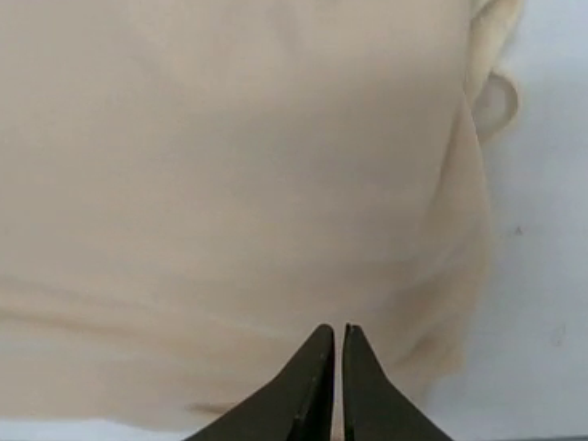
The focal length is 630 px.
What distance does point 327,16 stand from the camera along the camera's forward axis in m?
0.201

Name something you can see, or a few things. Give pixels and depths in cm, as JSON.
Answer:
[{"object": "fabric", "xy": [156, 117], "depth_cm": 22.3}]

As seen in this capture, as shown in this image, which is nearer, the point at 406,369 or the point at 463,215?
the point at 463,215

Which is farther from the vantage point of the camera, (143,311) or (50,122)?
(143,311)

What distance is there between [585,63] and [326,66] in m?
0.083

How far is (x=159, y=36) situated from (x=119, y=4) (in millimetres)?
15

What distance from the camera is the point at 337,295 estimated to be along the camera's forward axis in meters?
0.229

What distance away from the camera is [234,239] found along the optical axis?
23.1 centimetres

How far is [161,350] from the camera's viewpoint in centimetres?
25.4

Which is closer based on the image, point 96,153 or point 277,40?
point 277,40

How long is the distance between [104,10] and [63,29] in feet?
0.052

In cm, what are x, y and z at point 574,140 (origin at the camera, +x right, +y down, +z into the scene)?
(9.5, -2.7, 20.7)

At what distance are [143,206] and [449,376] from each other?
0.142 meters

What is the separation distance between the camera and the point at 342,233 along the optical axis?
22.1 centimetres

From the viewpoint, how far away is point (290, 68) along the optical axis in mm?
209

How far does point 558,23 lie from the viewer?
19.3 cm

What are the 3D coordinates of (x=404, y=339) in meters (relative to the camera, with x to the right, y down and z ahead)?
(0.042, 0.045, 0.234)

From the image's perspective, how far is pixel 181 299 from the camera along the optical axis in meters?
0.242
